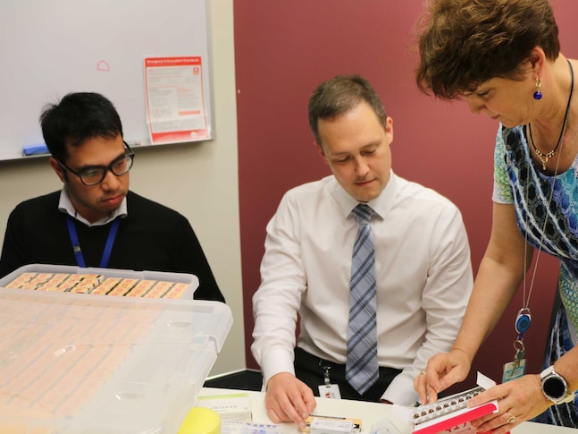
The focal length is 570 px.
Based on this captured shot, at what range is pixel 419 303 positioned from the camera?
172 centimetres

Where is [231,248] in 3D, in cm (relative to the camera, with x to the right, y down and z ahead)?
(-26, 14, 259)

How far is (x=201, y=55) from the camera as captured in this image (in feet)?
7.55

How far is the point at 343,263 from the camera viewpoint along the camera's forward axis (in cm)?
174

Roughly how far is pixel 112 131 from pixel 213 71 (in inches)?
31.8

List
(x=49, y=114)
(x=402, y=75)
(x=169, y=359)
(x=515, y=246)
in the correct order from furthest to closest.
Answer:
(x=402, y=75) > (x=49, y=114) > (x=515, y=246) > (x=169, y=359)

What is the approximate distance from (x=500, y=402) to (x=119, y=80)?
1672mm

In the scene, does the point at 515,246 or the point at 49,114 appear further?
the point at 49,114

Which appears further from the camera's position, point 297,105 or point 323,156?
point 297,105

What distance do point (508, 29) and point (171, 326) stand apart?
2.42ft

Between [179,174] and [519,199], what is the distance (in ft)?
4.88

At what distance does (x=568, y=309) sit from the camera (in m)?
1.26

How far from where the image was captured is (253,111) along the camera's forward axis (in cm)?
243

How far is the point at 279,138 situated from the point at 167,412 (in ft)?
5.62

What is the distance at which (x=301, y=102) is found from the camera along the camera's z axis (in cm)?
230

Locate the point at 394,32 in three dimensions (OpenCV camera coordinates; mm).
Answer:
(385, -671, 2056)

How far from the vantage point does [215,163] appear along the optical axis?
8.11 feet

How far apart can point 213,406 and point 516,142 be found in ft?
2.85

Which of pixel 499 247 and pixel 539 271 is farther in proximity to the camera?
pixel 539 271

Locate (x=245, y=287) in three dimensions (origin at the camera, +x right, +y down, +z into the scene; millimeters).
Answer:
(-200, 326, 2638)

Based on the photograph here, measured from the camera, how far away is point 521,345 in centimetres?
127

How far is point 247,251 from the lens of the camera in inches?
102

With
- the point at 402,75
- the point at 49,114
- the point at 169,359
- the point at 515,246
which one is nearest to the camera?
the point at 169,359
